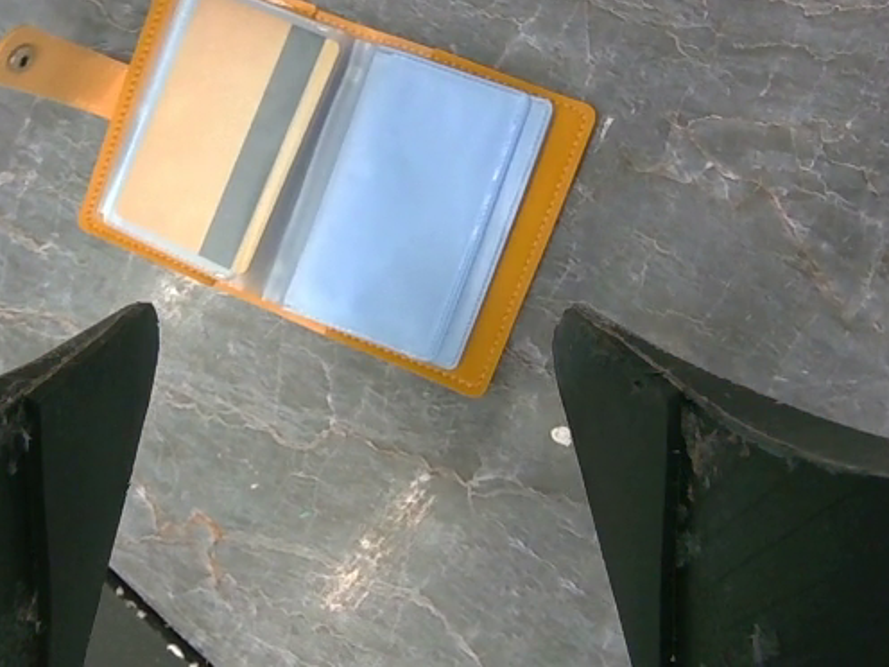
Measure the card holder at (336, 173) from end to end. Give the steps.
Actual size ≈ 18.4 cm
Edges: (7, 37), (540, 254)
Size in the image = √((540 − 7)² + (254 − 37)²) = 575 px
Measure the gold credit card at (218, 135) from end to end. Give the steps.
Actual size ≈ 8.7 cm
Edges: (172, 243), (272, 11)
Size in the image = √((272 − 172)² + (243 − 11)²) = 253 px
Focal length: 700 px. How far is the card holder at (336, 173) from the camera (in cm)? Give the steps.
Depth = focal length × actual size / size in the image = 700 × 18.4 / 575 = 22.4 cm
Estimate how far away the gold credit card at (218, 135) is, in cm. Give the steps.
Depth = focal length × actual size / size in the image = 700 × 8.7 / 253 = 24.1 cm
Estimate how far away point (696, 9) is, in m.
0.23
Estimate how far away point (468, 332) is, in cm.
23.2
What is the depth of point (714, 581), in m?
0.08
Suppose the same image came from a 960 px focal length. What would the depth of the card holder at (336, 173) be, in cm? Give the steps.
Depth = focal length × actual size / size in the image = 960 × 18.4 / 575 = 30.7 cm
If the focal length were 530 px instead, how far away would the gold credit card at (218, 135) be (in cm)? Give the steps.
Depth = focal length × actual size / size in the image = 530 × 8.7 / 253 = 18.2 cm
